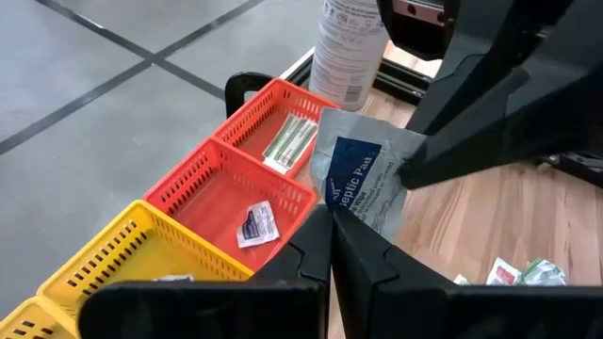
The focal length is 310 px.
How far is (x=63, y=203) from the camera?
1319 millimetres

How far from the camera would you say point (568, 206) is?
0.451 metres

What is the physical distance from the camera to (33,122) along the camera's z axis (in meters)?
1.567

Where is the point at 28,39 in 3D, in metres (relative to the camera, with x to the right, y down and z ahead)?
(-1.789, -0.873, 1.972)

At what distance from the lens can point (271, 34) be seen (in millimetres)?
2357

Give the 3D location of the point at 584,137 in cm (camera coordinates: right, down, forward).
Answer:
(9.6, -1.2, 10.4)

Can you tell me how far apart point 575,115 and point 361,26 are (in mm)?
348

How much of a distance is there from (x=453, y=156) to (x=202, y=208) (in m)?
0.329

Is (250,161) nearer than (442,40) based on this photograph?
No

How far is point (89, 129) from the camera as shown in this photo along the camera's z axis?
1585 millimetres

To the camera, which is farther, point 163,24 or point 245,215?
point 163,24

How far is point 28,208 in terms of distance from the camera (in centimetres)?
128.9

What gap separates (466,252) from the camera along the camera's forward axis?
38.5 centimetres

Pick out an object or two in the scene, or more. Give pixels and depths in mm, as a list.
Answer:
- red tray (226, 192): 393 mm
- blue-centred packet (363, 179): 104 mm

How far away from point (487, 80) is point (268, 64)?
2147 mm

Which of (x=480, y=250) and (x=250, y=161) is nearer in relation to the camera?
(x=250, y=161)

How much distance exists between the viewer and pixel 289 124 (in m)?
0.466

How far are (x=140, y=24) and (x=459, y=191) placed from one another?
255.7 cm
